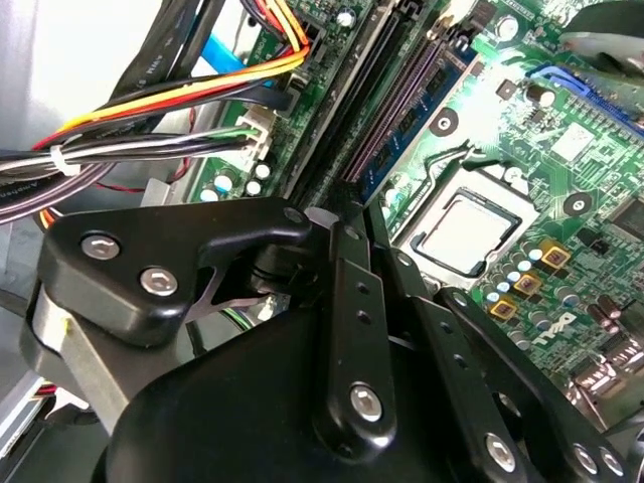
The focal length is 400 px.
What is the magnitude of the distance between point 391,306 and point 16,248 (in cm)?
15.0

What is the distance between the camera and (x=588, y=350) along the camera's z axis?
225mm

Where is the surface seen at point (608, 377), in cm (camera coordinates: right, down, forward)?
(16.4, 8.0, 22.5)

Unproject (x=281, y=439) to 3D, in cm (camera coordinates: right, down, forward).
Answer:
(-0.6, 3.1, 6.1)

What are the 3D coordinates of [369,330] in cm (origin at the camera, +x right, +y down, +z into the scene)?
(1.0, 1.9, 8.4)

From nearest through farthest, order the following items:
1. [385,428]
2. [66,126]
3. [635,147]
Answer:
[385,428] → [66,126] → [635,147]

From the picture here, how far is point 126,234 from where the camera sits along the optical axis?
3.15 inches

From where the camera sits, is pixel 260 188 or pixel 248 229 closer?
pixel 248 229

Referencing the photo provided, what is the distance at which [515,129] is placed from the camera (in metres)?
0.163

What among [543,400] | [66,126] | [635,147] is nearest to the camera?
[543,400]

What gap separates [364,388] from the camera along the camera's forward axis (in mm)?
69

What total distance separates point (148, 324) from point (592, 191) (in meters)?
0.188

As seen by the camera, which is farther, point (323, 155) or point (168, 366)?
point (323, 155)

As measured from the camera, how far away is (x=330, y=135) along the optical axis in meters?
0.162

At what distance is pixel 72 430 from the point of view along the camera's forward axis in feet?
0.710

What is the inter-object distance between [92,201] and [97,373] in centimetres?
16.0

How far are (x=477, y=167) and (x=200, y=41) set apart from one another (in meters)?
0.121

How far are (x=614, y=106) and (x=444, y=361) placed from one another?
126 millimetres

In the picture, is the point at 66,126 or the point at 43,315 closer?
the point at 43,315

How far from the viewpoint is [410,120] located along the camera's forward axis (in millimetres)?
156

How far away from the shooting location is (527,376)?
10.0cm

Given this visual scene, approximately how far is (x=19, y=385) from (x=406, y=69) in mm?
169

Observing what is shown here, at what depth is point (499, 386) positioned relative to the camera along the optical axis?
104 millimetres
